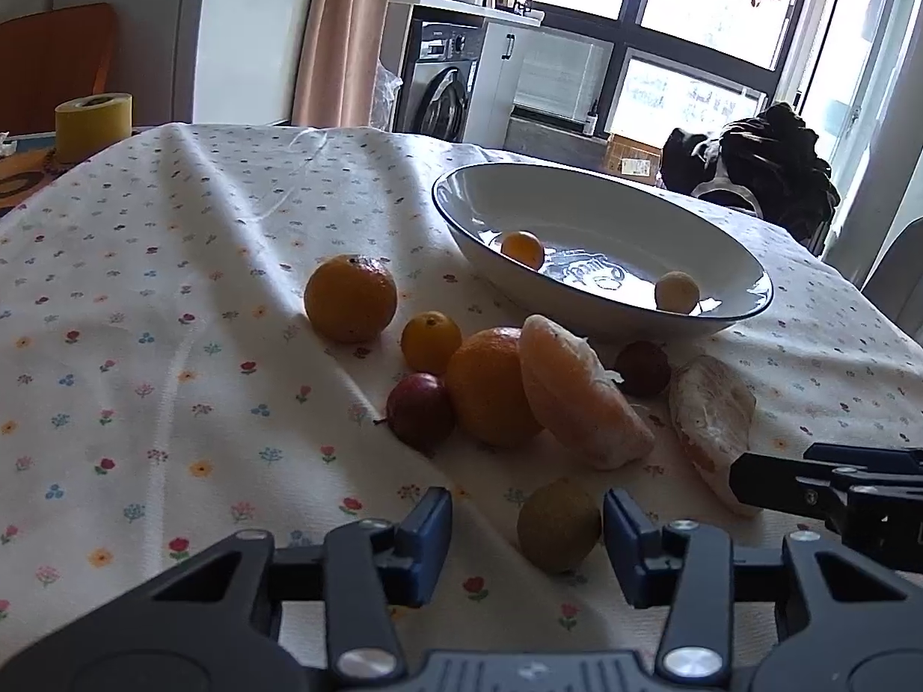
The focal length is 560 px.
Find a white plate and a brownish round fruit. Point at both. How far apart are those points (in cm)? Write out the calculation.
White plate: at (609, 235), depth ≈ 37.8 cm
Brownish round fruit: at (351, 297), depth ≈ 21.5 cm
Difference in the image plane ≈ 14.2 cm
Depth difference = 37.8 − 21.5 = 16.3 cm
Straight-line distance = √(difference in the image plane² + depth difference²) = √(14.2² + 16.3²) = 21.6 cm
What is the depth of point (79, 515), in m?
0.125
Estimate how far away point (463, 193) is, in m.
0.329
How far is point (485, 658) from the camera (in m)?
0.060
